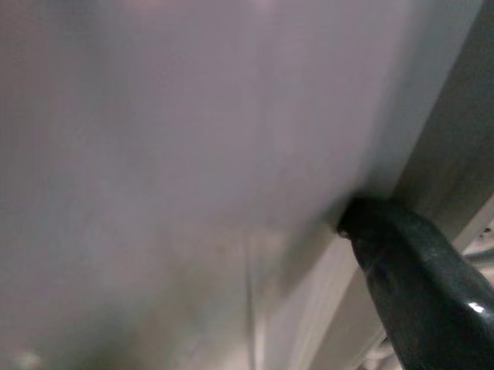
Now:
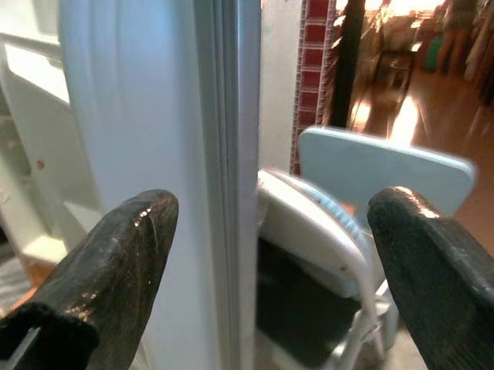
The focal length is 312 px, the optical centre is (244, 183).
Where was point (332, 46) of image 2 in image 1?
out of view
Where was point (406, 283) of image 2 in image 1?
on the gripper
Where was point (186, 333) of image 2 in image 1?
out of view
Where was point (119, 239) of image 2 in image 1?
on the gripper
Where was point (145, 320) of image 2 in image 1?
on the gripper
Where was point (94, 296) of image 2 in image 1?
on the gripper
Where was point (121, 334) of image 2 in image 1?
on the gripper
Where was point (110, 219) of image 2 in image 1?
on the gripper
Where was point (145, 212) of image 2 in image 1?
on the gripper
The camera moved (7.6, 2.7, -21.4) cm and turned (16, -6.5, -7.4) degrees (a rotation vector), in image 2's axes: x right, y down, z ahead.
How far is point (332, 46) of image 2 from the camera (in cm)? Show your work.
In image 1: out of view, so can't triangulate
Depth ≈ 70.9 cm
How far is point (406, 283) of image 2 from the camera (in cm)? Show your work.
In image 1: it moves with the camera, so can't triangulate
Depth ≈ 7.8 cm
